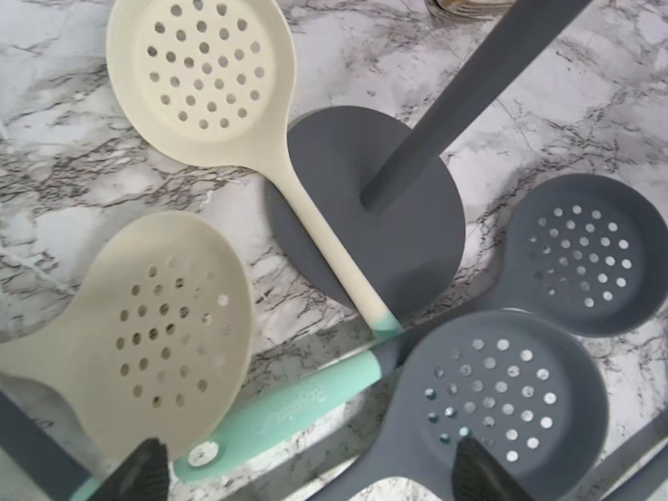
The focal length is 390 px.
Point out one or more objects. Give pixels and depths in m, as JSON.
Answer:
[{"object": "skimmer handle", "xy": [294, 406], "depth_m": 0.177}]

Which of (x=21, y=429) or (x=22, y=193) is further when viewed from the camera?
(x=22, y=193)

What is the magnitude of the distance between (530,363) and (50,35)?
0.33 metres

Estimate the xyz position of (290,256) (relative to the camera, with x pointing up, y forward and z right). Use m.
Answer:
(-0.003, 0.225, -0.026)

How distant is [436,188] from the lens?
27.3cm

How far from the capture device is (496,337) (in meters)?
0.22

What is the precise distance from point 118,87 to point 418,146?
160mm

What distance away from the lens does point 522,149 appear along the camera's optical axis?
0.32 m

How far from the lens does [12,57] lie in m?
0.21

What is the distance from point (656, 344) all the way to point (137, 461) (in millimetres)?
351

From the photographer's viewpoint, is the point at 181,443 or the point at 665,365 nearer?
the point at 181,443

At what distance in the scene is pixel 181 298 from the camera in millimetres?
177

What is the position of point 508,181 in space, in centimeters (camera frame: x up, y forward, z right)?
(4.9, 30.3, 13.0)

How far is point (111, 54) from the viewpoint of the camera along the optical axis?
0.612 feet

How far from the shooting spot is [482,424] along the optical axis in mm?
220

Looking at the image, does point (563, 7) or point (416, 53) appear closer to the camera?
point (563, 7)

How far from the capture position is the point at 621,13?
0.42m

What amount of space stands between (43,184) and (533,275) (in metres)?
0.30
